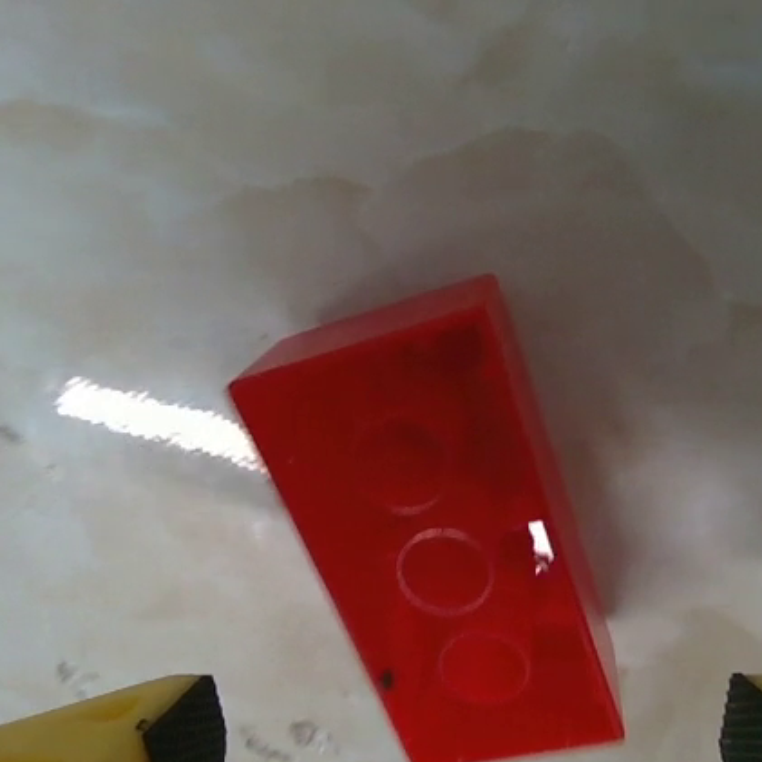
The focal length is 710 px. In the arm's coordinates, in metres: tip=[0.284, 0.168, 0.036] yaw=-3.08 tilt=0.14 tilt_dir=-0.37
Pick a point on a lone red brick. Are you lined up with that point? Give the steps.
Lone red brick: at (435, 561)
Spot straight below the gripper: (479, 689)
Error right in the image ≈ -0.006 m
Error up in the image ≈ 0.020 m
Image right, in the arm's axes = (cos(yaw), sin(yaw)) = (cos(-3.08), sin(-3.08)) = (-0.998, -0.062)
Image up, in the arm's axes = (-sin(yaw), cos(yaw)) = (0.062, -0.998)
Move = error right · image right + error up · image up = -0.006 · (-0.998, -0.062) + 0.020 · (0.062, -0.998) = (0.007, -0.020) m
New position = tip + move = (0.284, 0.168) + (0.007, -0.020) = (0.291, 0.148) m
Distance to move = √(0.007² + (-0.020)²) = 0.021 m
Lined up (within 0.02 m)? 0.021 ≥ 0.02, so no
